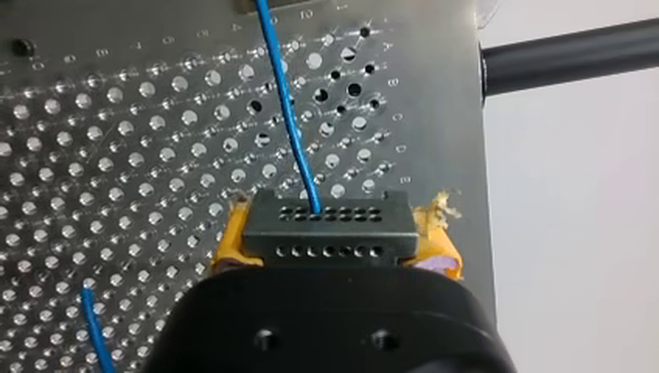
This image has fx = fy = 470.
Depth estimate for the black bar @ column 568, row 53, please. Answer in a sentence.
The black bar @ column 568, row 53 is at a depth of 298 mm.
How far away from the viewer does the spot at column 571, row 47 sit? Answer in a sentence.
The range from the camera to the spot at column 571, row 47 is 297 mm.
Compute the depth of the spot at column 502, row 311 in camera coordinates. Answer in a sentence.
In camera coordinates, the spot at column 502, row 311 has a depth of 361 mm.
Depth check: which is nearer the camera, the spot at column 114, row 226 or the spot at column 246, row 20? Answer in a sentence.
The spot at column 114, row 226 and the spot at column 246, row 20 differ in depth, and the closer of them is the spot at column 246, row 20.
